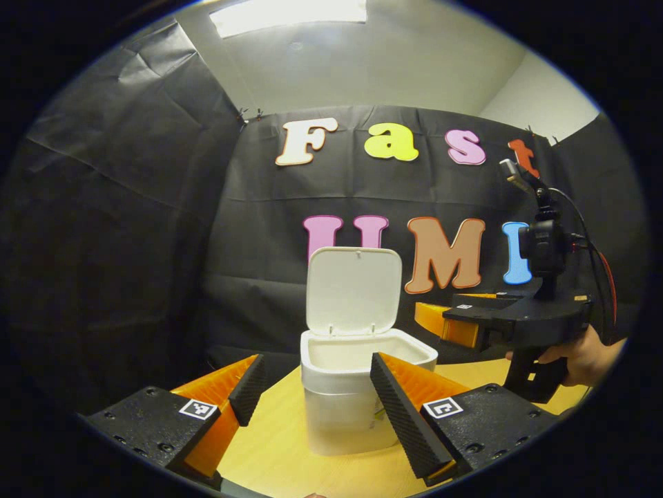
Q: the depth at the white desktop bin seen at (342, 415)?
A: 9.3 inches
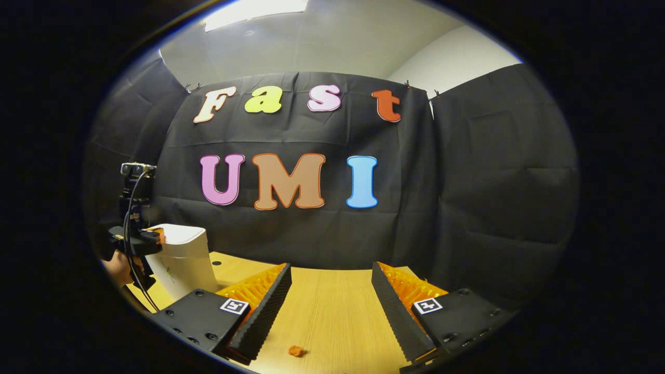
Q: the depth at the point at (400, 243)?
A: 34.3 inches
